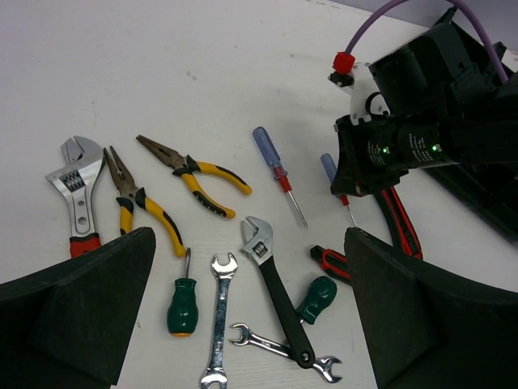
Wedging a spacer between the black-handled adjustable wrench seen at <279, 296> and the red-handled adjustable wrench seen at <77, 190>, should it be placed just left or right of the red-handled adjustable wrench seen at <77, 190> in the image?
right
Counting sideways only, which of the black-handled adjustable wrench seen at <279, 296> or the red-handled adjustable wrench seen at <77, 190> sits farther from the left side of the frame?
the black-handled adjustable wrench
